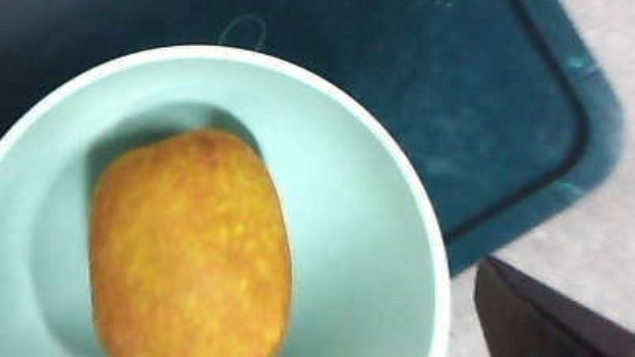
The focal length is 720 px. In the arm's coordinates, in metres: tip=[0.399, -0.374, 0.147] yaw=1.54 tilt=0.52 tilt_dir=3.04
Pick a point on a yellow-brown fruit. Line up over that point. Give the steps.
Yellow-brown fruit: pixel (188, 258)
Where the gripper would land: (208, 261)
Error right in the image ≈ -0.005 m
Error up in the image ≈ 0.001 m
Image right, in the arm's axes = (cos(yaw), sin(yaw)) = (cos(1.54), sin(1.54)) = (0.031, 1.000)
Image up, in the arm's axes = (-sin(yaw), cos(yaw)) = (-1.000, 0.031)
Move = error right × image right + error up × image up = -0.005 × (0.031, 1.000) + 0.001 × (-1.000, 0.031) = (-0.001, -0.005) m
Goal = tip + move = (0.399, -0.374) + (-0.001, -0.005) = (0.398, -0.379) m
Length of the move = √((-0.001)² + (-0.005)²) = 0.005 m
Lined up before the move (within 0.02 m)? 0.005 < 0.02, so yes
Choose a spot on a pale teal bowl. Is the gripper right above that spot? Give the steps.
Pale teal bowl: pixel (379, 248)
Where the gripper would land: (208, 261)
Error right in the image ≈ 0.047 m
Error up in the image ≈ 0.002 m
Image right, in the arm's axes = (cos(yaw), sin(yaw)) = (cos(1.54), sin(1.54)) = (0.031, 1.000)
Image up, in the arm's axes = (-sin(yaw), cos(yaw)) = (-1.000, 0.031)
Move = error right × image right + error up × image up = 0.047 × (0.031, 1.000) + 0.002 × (-1.000, 0.031) = (-0.001, 0.047) m
Goal = tip + move = (0.399, -0.374) + (-0.001, 0.047) = (0.398, -0.327) m
Length of the move = √((-0.001)² + 0.047²) = 0.047 m
Lined up (within 0.02 m)? 0.047 ≥ 0.02, so no
